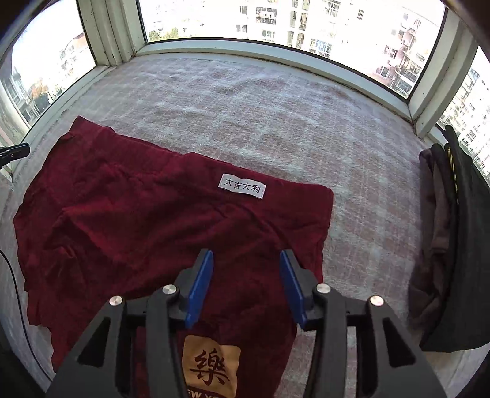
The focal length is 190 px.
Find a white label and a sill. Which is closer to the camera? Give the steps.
White label: at (242, 185), depth ≈ 14.7 cm
Sill: at (286, 55), depth ≈ 24.9 cm
Comparison: 14.7 < 24.9
Answer: white label
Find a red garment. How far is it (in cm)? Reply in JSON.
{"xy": [116, 213], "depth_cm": 13.2}
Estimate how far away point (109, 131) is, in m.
0.171
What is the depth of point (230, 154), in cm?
16.9
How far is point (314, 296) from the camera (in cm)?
7.4
